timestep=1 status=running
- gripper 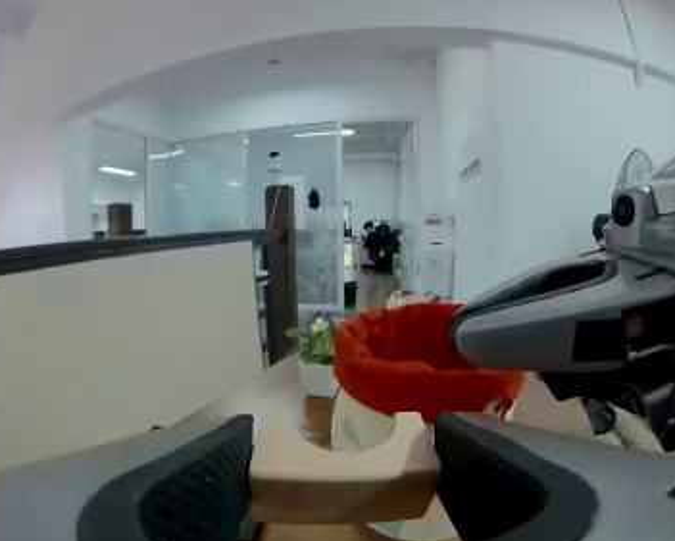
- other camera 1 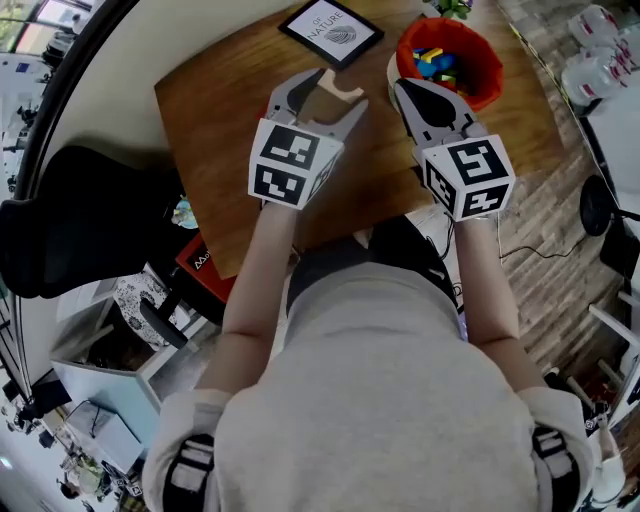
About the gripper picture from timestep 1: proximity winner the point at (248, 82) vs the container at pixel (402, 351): The container at pixel (402, 351)
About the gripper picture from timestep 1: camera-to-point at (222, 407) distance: 45 cm
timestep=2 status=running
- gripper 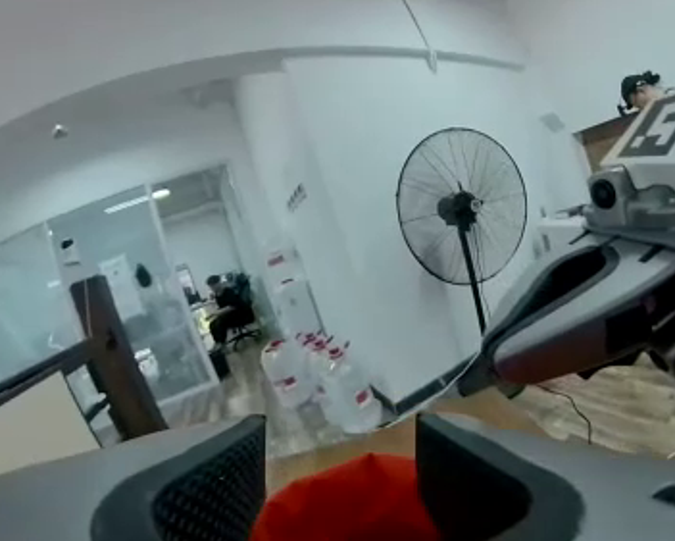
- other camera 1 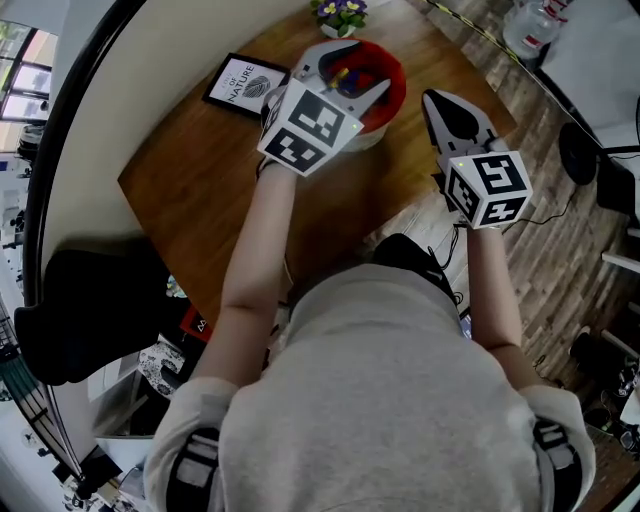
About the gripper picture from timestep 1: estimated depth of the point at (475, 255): 188 cm
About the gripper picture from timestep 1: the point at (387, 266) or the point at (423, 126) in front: The point at (423, 126)
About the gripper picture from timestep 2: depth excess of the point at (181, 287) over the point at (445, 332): 126 cm
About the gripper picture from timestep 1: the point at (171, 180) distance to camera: 383 cm
